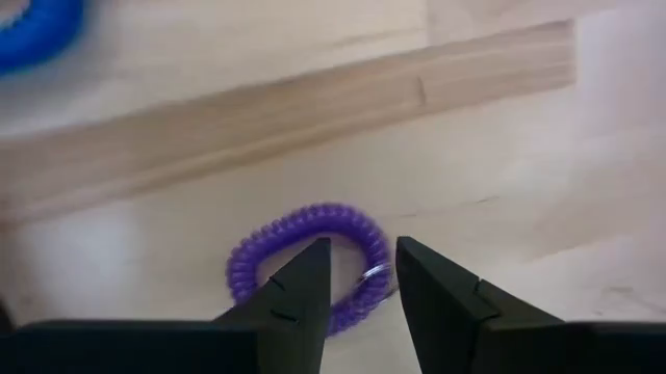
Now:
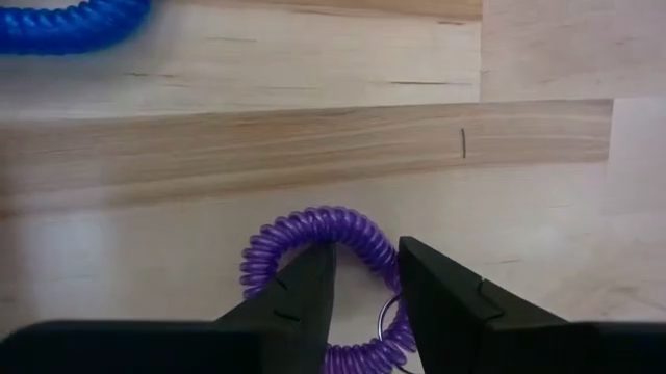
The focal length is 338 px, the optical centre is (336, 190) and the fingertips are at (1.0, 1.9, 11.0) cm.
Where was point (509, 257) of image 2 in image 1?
[484, 196]
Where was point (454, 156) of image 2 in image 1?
[414, 105]
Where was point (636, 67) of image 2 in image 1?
out of view
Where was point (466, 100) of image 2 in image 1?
[416, 46]
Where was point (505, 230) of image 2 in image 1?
[477, 169]
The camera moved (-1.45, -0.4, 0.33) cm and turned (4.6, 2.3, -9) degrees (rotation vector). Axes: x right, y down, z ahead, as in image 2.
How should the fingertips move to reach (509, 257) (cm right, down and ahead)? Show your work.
Match in image 1: (484, 196)
Lens distortion: small
Corrected for the turn = (484, 196) rotated by (-4.6, -2.3, 9) degrees = (464, 245)
Parallax in x = 464 - 509 = -45 px
Pixels from centre = 464 - 336 = 128 px
Depth = (focal length * move right - pixels from centre * move ahead) / parallax = (338 * (-1.45) - 128 * 0.33) / (-45) = (-490.1 - 42.24) / (-45) = -532.34 / (-45) = 11.8 cm
Right of the camera = (x - centre x) * depth / focal length = (509 - 336) * 11.8 / 338 = 6.0 cm
Down from the camera = (y - centre y) * depth / focal length = (257 - 190) * 11.8 / 338 = 2.3 cm
From the fingertips = (right, down, depth) - fingertips = (6.0, 2.3, 11.8) - (1.0, 1.9, 11.0) = (5.0, 0.4, 0.8) cm
Between the fingers? no
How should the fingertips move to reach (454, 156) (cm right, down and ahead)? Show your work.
Match in image 1: (414, 105)
Lens distortion: small
Corrected for the turn = (414, 105) rotated by (-4.6, -2.3, 9) degrees = (409, 146)
Parallax in x = 409 - 454 = -45 px
Pixels from centre = 409 - 336 = 73 px
Depth = (focal length * move right - pixels from centre * move ahead) / parallax = (338 * (-1.45) - 73 * 0.33) / (-45) = (-490.1 - 24.09) / (-45) = -514.19 / (-45) = 11.4 cm
Right of the camera = (x - centre x) * depth / focal length = (454 - 336) * 11.4 / 338 = 4.0 cm
Down from the camera = (y - centre y) * depth / focal length = (156 - 190) * 11.4 / 338 = -1.1 cm
From the fingertips = (right, down, depth) - fingertips = (4.0, -1.1, 11.4) - (1.0, 1.9, 11.0) = (3.0, -3.0, 0.4) cm
Between the fingers? no
